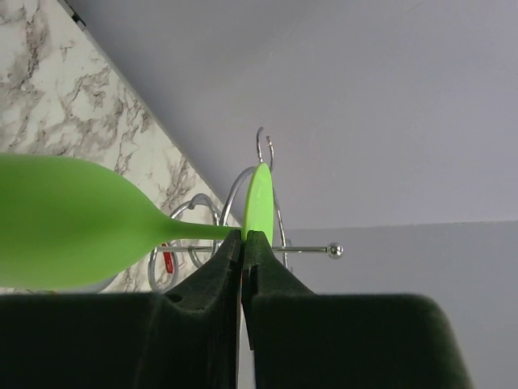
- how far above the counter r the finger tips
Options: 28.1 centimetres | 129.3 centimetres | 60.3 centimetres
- 28.1 centimetres
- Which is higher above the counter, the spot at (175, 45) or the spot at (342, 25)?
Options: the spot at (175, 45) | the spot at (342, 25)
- the spot at (342, 25)
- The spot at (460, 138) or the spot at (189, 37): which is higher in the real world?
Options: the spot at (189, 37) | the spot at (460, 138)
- the spot at (460, 138)
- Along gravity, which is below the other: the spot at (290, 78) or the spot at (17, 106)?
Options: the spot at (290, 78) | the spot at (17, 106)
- the spot at (17, 106)
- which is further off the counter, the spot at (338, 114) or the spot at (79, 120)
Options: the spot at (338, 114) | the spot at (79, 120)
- the spot at (338, 114)
